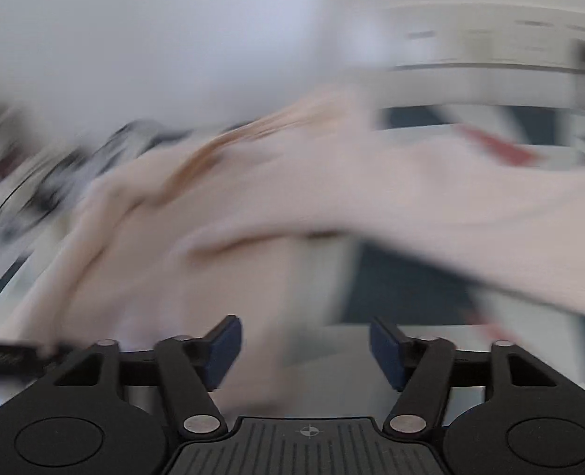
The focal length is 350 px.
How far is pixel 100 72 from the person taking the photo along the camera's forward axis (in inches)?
21.66

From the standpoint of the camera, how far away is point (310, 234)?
313 mm

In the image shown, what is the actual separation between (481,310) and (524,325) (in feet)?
0.11

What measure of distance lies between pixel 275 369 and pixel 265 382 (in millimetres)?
12

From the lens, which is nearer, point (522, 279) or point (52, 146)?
point (522, 279)

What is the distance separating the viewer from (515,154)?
313 millimetres

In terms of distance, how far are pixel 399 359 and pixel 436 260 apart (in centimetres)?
18.2

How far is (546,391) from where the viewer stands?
0.06 metres

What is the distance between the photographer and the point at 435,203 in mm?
288

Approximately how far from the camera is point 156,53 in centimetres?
50.7

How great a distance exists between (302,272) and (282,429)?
229 mm

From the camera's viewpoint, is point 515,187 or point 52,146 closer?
point 515,187

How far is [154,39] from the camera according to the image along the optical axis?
48.7 centimetres

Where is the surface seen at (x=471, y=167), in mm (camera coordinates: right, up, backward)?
(177, 69, -308)

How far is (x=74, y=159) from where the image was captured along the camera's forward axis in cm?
70.8

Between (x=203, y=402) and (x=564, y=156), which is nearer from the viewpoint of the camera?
(x=203, y=402)

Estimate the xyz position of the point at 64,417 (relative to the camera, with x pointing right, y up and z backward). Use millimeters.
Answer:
(-45, -36, -51)

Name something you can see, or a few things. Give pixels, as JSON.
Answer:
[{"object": "soft garment", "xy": [369, 202]}]
